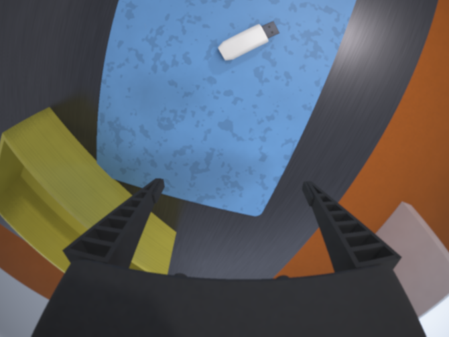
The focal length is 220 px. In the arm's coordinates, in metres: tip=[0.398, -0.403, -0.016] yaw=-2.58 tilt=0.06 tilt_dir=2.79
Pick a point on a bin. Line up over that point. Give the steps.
Bin: pixel (69, 187)
Going straight down, the gripper lands at: (231, 140)
Gap right in the image ≈ -0.159 m
Gap up in the image ≈ -0.023 m
Image right, in the arm's axes = (cos(yaw), sin(yaw)) = (cos(-2.58), sin(-2.58)) = (-0.846, -0.533)
Image up, in the arm's axes = (-sin(yaw), cos(yaw)) = (0.533, -0.846)
Move = gap right × image right + gap up × image up = -0.159 × (-0.846, -0.533) + (-0.023) × (0.533, -0.846) = (0.122, 0.104) m
Target = tip + move = (0.398, -0.403) + (0.122, 0.104) = (0.520, -0.299) m
Length of the move = √(0.122² + 0.104²) = 0.160 m
Lined up before the move (within 0.02 m)? 0.160 ≥ 0.02, so no
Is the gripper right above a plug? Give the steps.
Plug: pixel (247, 40)
Going straight down, the gripper lands at: (231, 140)
Gap right in the image ≈ 0.012 m
Gap up in the image ≈ 0.094 m
Image right, in the arm's axes = (cos(yaw), sin(yaw)) = (cos(-2.58), sin(-2.58)) = (-0.846, -0.533)
Image up, in the arm's axes = (-sin(yaw), cos(yaw)) = (0.533, -0.846)
Move = gap right × image right + gap up × image up = 0.012 × (-0.846, -0.533) + 0.094 × (0.533, -0.846) = (0.040, -0.086) m
Target = tip + move = (0.398, -0.403) + (0.040, -0.086) = (0.438, -0.489) m
Length of the move = √(0.040² + (-0.086)²) = 0.095 m
Lined up (within 0.02 m)? 0.095 ≥ 0.02, so no
